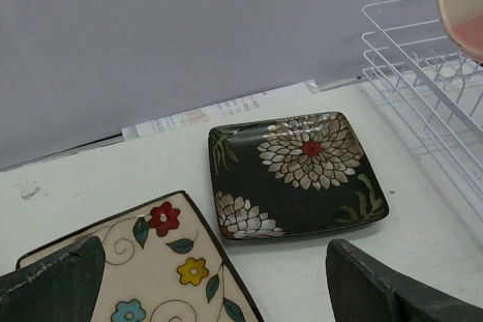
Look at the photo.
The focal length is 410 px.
- Before I do anything, I need to know how wide the plate at x=295, y=176 is.
A) 197 mm
B) 93 mm
C) 44 mm
- A
